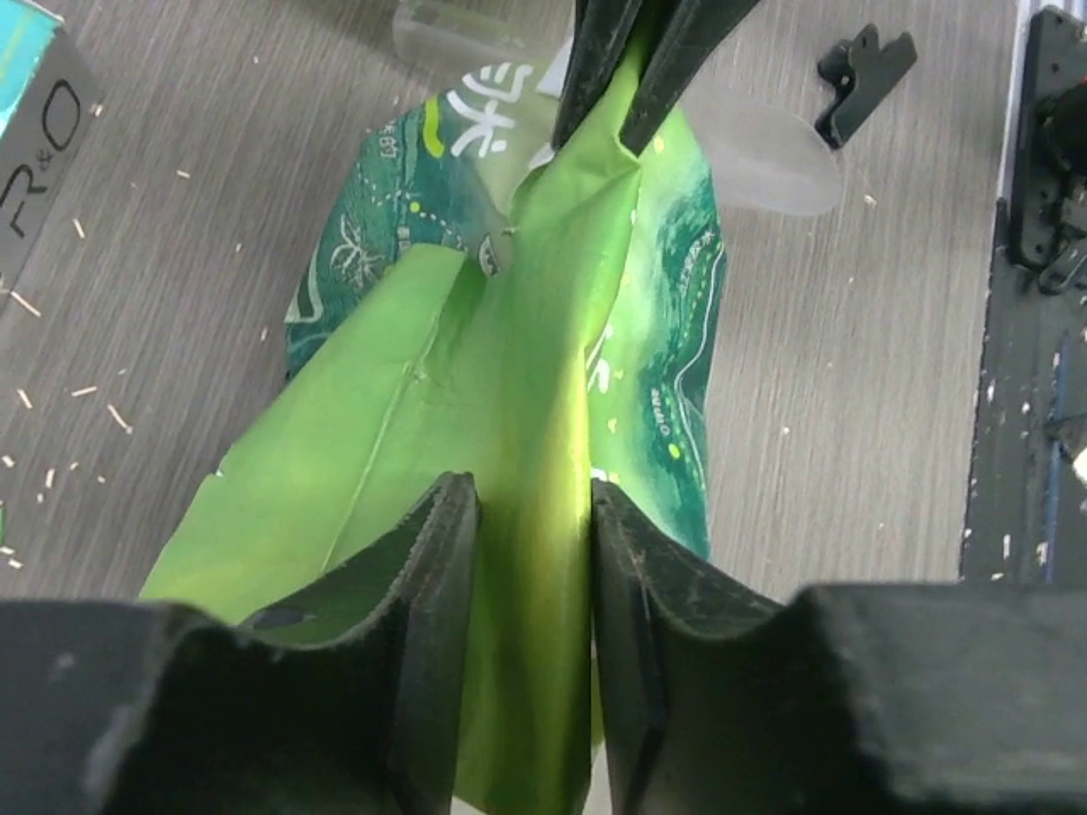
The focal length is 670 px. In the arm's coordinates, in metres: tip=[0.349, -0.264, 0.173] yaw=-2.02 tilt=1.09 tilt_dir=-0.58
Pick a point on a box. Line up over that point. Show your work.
Box: pixel (51, 97)
Going straight down, the gripper lands at: (530, 492)
Gap right in the picture ≈ -0.157 m
Gap up in the picture ≈ 0.152 m
Picture right, in the arm's axes = (cos(yaw), sin(yaw)) = (cos(-2.02), sin(-2.02)) = (-0.434, -0.901)
Picture up, in the arm's axes = (-sin(yaw), cos(yaw)) = (0.901, -0.434)
Move = gap right × picture right + gap up × picture up = -0.157 × (-0.434, -0.901) + 0.152 × (0.901, -0.434) = (0.205, 0.075) m
Goal = tip + move = (0.349, -0.264) + (0.205, 0.075) = (0.554, -0.189) m
Distance to move = √(0.205² + 0.075²) = 0.218 m
Lined up before the move (within 0.02 m)? 0.218 ≥ 0.02, so no
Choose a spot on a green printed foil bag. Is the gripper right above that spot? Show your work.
Green printed foil bag: pixel (503, 314)
Going straight down, the gripper lands at: (530, 492)
Gap right in the picture ≈ -0.005 m
Gap up in the picture ≈ 0.043 m
Picture right, in the arm's axes = (cos(yaw), sin(yaw)) = (cos(-2.02), sin(-2.02)) = (-0.434, -0.901)
Picture up, in the arm's axes = (-sin(yaw), cos(yaw)) = (0.901, -0.434)
Move = gap right × picture right + gap up × picture up = -0.005 × (-0.434, -0.901) + 0.043 × (0.901, -0.434) = (0.041, -0.014) m
Goal = tip + move = (0.349, -0.264) + (0.041, -0.014) = (0.390, -0.278) m
Distance to move = √(0.041² + (-0.014)²) = 0.043 m
Lined up (within 0.02 m)? 0.043 ≥ 0.02, so no
